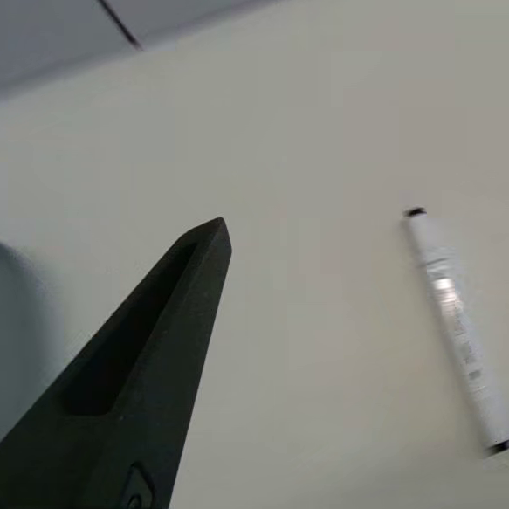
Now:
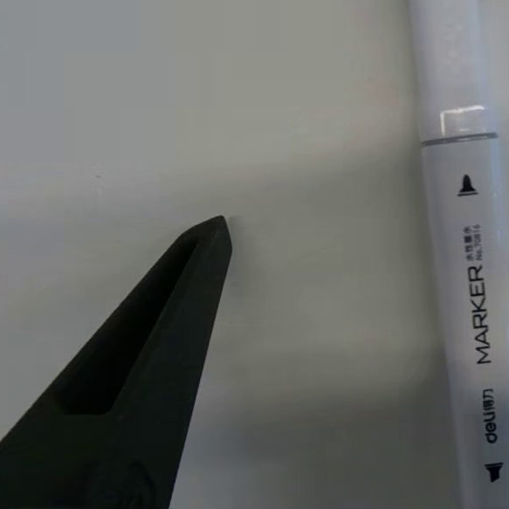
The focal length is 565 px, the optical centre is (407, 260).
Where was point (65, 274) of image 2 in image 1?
[302, 346]
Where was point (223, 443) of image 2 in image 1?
[371, 402]
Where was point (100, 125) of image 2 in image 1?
[310, 289]
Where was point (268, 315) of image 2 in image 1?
[381, 346]
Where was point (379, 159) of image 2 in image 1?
[411, 281]
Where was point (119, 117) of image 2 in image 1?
[316, 285]
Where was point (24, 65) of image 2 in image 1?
[281, 274]
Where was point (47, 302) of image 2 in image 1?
[296, 358]
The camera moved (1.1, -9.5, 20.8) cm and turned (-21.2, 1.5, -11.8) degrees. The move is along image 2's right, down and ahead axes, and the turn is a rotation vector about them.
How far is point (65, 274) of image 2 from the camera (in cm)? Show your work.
In image 1: (302, 346)
Lens distortion: small
Without the rotation = (302, 346) rotated by (21.2, -1.5, 11.8) degrees = (291, 110)
Parallax in x = 291 - 65 = 226 px
Pixels from centre = 291 - 407 = -116 px
Depth = (focal length · move right - pixels from centre · move ahead) / parallax = (565 · 1.1 - (-116) · 20.8) / 226 = (621.5 - (-2412.8)) / 226 = 3034.3 / 226 = 13.4 cm
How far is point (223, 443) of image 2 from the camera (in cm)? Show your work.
In image 1: (371, 402)
Lens distortion: small
Without the rotation = (371, 402) rotated by (21.2, -1.5, 11.8) degrees = (351, 180)
Parallax in y = 180 - 443 = -263 px
Pixels from centre = 180 - 260 = -80 px
Depth = (focal length · move down - pixels from centre · move ahead) / parallax = (565 · (-9.5) - (-80) · 20.8) / (-263) = (-5367.5 - (-1664)) / (-263) = -3703.5 / (-263) = 14.1 cm
